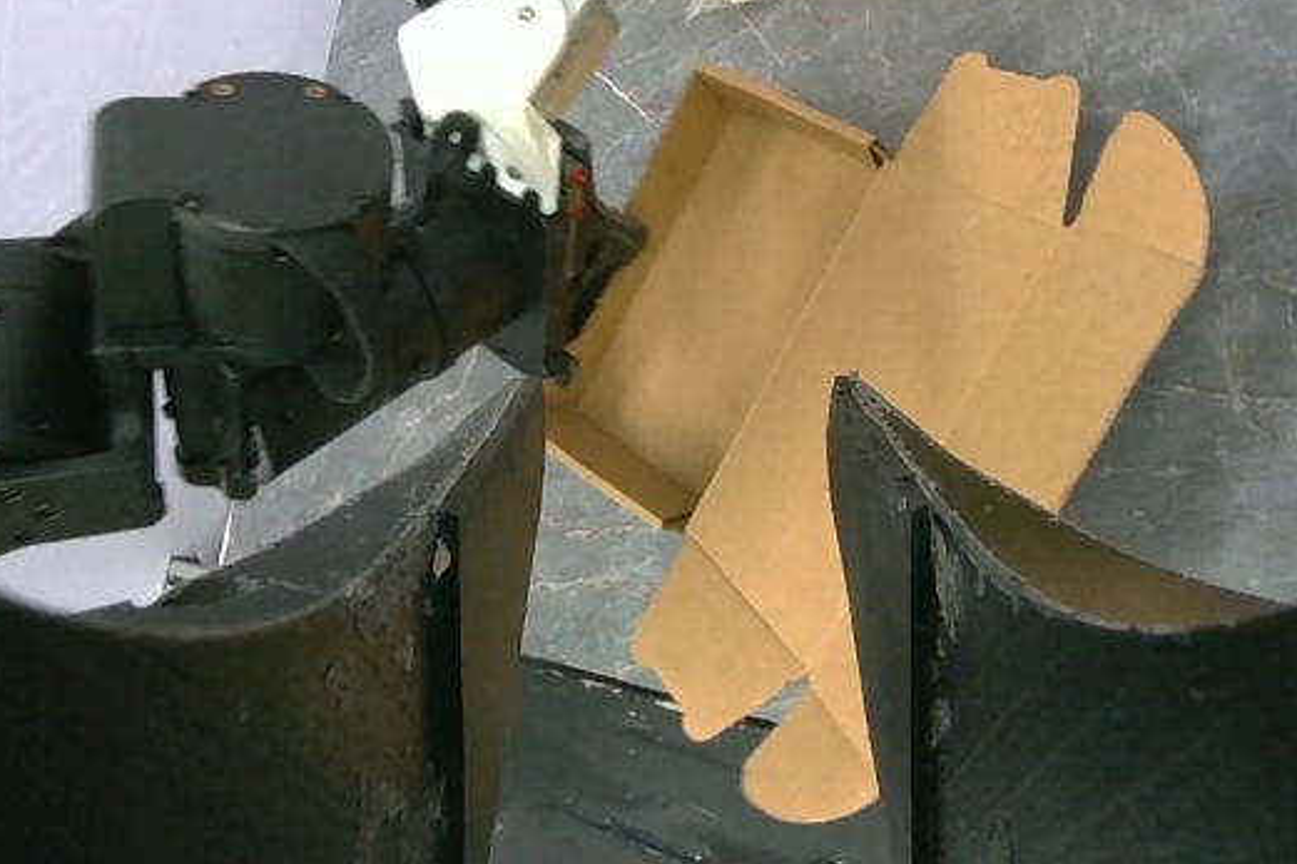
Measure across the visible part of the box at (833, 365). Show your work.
True size ≈ 29.6 cm
Opposite edges: (652, 666), (1010, 74)
Size in pixels = √((1010 − 652)² + (666 − 74)²) = 692 px
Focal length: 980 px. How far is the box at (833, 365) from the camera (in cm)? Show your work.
Depth = focal length × true size / size in pixels = 980 × 29.6 / 692 = 41.9 cm
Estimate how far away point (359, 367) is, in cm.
28.5
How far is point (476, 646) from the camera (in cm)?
10.3
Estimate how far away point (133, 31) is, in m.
0.78
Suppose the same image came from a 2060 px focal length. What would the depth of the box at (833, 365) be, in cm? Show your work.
Depth = focal length × true size / size in pixels = 2060 × 29.6 / 692 = 88.1 cm
